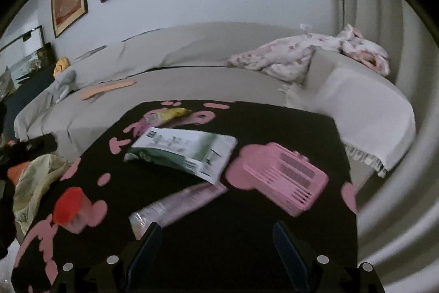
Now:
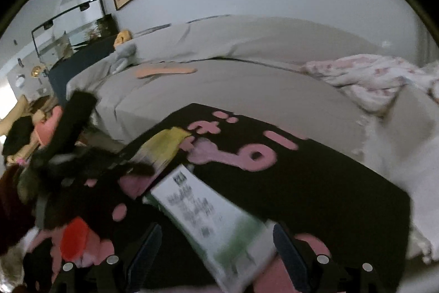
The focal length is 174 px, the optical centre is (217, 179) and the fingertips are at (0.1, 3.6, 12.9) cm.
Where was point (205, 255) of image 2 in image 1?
[183, 159]
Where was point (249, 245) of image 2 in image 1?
[212, 146]
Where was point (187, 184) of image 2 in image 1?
[158, 134]
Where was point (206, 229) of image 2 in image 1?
[180, 149]
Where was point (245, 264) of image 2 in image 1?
[214, 157]
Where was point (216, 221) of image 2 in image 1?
[185, 143]
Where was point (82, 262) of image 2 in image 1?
[77, 224]
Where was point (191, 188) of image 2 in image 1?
[161, 135]
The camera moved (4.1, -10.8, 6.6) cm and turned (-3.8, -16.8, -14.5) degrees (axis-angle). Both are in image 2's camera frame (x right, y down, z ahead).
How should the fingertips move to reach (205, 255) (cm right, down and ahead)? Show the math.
Match in image 1: (183, 159)
Lens distortion: small
With the camera's turn undone = (183, 159) rotated by (3.8, 16.8, 14.5) degrees = (241, 146)
Disparity in y = 146 - 255 = -109 px
Pixels from centre = 146 - 179 = -33 px
Depth = (focal length * move down - pixels from centre * move ahead) / disparity = (174 * (-10.8) - (-33) * 6.6) / (-109) = (-1879.2 - (-217.8)) / (-109) = -1661.4 / (-109) = 15.2 cm
Right of the camera ≈ -1.1 cm
Down from the camera ≈ 7.1 cm
Offset = (right, down, depth) - fingertips = (-1.1, 7.1, 15.2) - (0.1, 3.6, 12.9) = (-1.2, 3.5, 2.3) cm
Between the fingers? no
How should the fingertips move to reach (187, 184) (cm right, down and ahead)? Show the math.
Match in image 1: (158, 134)
Lens distortion: too large to triangulate
Depth by eye ≈ 20.0 cm
Right of the camera = (x - centre x) * depth / focal length = (187 - 217) * 20.0 / 174 = -3.4 cm
Down from the camera = (y - centre y) * depth / focal length = (184 - 179) * 20.0 / 174 = 0.6 cm
Offset = (right, down, depth) - fingertips = (-3.4, 0.6, 20.0) - (0.1, 3.6, 12.9) = (-3.5, -3.0, 7.1) cm
Between the fingers? no
